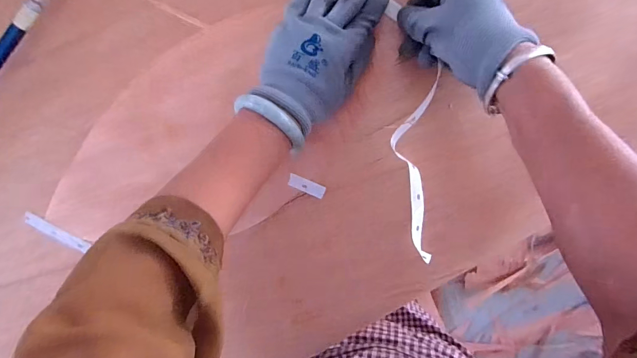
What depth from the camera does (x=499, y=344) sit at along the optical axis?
1.269m

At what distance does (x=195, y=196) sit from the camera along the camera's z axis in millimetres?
257

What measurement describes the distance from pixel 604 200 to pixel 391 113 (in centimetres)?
19.0

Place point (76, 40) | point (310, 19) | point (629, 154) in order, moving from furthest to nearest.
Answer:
point (76, 40) → point (310, 19) → point (629, 154)

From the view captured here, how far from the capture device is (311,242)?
0.390 m

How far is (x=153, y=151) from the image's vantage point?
372 mm

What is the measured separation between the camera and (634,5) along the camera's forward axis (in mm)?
363

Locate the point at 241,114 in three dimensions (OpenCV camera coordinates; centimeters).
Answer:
(-6.6, -5.4, 30.7)

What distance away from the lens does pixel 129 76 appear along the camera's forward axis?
36.8 centimetres

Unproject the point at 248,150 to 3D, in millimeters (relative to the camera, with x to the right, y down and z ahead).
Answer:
(-56, -22, 289)

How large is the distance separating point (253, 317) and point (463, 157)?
0.933 ft

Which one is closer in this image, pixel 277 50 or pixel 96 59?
pixel 277 50

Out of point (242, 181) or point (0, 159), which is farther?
point (0, 159)

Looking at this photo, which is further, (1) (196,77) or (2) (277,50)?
(1) (196,77)

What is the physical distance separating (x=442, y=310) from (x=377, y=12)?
110.5 centimetres

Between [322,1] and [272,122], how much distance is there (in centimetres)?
12.2

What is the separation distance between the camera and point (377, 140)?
373mm

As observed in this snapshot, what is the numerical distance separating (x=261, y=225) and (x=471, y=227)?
0.225 m

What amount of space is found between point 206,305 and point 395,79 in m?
0.272

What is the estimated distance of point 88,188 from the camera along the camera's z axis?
37.6cm

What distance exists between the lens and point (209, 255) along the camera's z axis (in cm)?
25.4

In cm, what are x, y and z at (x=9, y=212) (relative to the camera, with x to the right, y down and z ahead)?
(-35.3, 3.8, 40.2)

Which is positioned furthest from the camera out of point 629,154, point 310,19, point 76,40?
point 76,40
